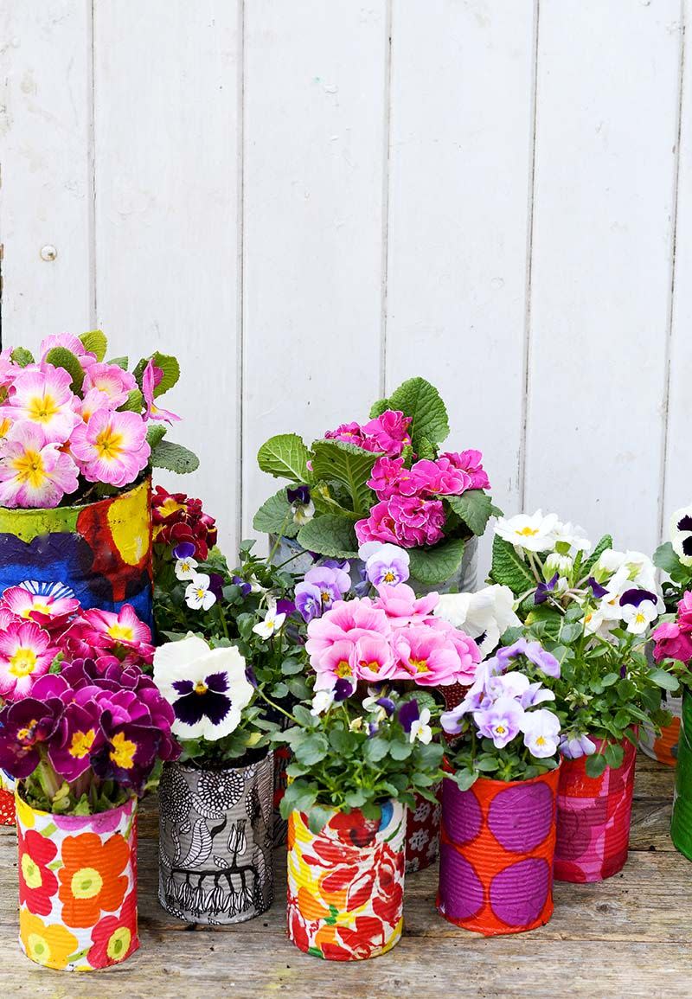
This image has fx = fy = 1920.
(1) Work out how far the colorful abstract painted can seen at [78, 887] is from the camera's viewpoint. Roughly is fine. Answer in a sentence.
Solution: It's roughly 1.2 meters from the lens.
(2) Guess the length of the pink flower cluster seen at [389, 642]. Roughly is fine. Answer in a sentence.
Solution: It's about 0.1 meters long.
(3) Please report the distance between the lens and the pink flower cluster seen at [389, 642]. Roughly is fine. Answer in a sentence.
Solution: I'd say 1.3 meters.
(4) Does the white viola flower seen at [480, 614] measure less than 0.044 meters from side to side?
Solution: no
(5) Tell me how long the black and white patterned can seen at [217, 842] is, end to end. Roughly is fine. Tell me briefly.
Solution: around 0.1 meters
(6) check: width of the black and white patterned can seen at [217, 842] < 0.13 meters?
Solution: yes
